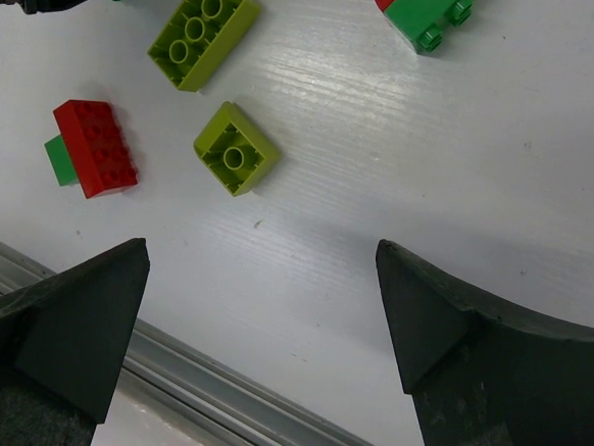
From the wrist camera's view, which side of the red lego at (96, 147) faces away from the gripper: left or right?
left
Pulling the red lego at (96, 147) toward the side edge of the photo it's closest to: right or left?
left
